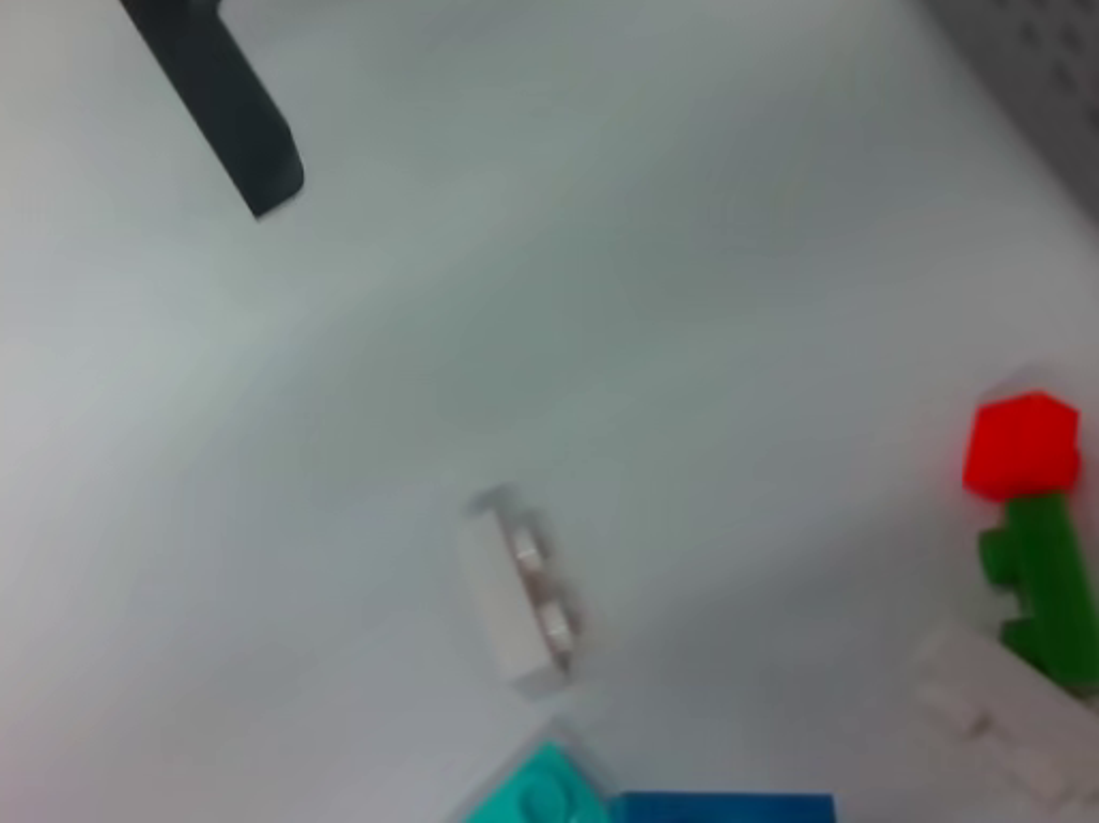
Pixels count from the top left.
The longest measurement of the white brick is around 4 centimeters.
